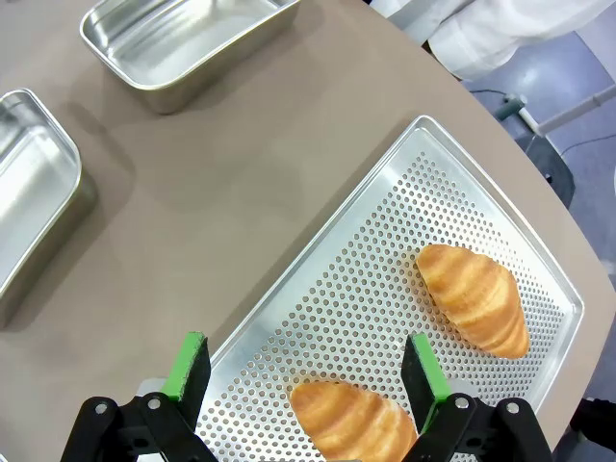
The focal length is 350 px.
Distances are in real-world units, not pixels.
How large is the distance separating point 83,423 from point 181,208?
0.659 ft

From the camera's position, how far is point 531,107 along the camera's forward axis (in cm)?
155.4

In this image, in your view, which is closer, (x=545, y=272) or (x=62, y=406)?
(x=62, y=406)

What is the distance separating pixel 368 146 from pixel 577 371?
37.6 centimetres

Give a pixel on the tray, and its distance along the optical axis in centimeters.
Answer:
(318, 278), 26.8 centimeters

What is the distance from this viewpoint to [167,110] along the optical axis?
25.2 centimetres

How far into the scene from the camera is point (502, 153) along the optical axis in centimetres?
33.2

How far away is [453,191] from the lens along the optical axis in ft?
1.008

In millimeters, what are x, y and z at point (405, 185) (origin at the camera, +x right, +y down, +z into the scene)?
(84, -46, 296)

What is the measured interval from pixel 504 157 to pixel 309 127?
0.217 m

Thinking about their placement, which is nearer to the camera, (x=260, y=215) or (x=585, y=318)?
(x=260, y=215)

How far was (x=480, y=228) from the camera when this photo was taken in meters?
0.308

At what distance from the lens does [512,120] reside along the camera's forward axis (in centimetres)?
149.1

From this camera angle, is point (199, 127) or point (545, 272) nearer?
point (199, 127)

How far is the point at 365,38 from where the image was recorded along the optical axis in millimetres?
316

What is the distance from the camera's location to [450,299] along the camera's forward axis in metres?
0.256

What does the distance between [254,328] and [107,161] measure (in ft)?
0.588

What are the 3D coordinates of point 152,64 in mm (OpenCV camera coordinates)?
(-140, -155, 263)
